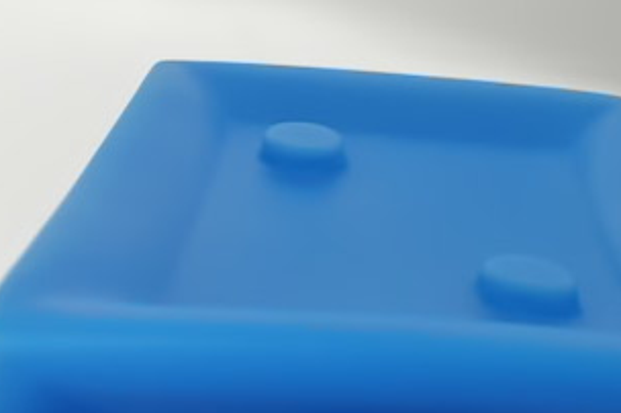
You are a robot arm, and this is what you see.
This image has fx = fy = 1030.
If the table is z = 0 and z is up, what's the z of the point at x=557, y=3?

0.0 cm

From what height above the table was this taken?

24.8 cm

